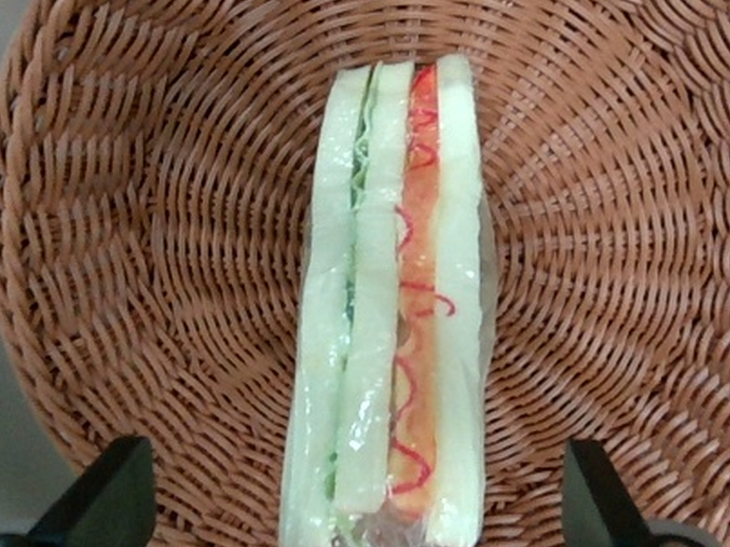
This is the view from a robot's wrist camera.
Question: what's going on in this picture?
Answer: a sandwich in clear plastic wrap is lying in a brown woven basket, with two dark gripper fingers poking in at the bottom corners.

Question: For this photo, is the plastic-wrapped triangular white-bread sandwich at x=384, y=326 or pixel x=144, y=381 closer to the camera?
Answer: The plastic-wrapped triangular white-bread sandwich at x=384, y=326

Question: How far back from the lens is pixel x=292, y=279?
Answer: Approx. 27.5 cm

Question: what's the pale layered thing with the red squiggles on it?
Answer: a wrapped sandwich

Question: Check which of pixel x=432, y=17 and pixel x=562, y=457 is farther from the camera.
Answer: Pixel x=562, y=457

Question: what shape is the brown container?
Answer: it's round.

